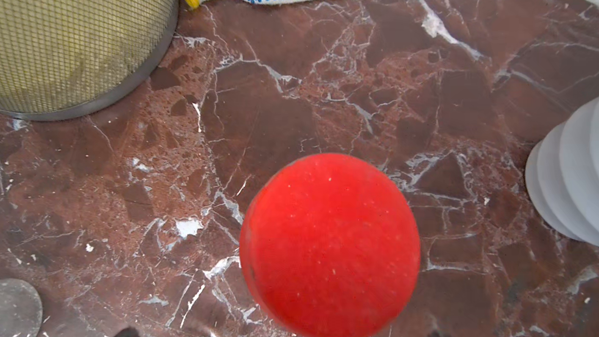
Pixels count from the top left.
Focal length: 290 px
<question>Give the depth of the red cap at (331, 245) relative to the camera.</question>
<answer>10.3 cm, roughly.</answer>
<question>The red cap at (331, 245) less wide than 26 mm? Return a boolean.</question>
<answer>false</answer>
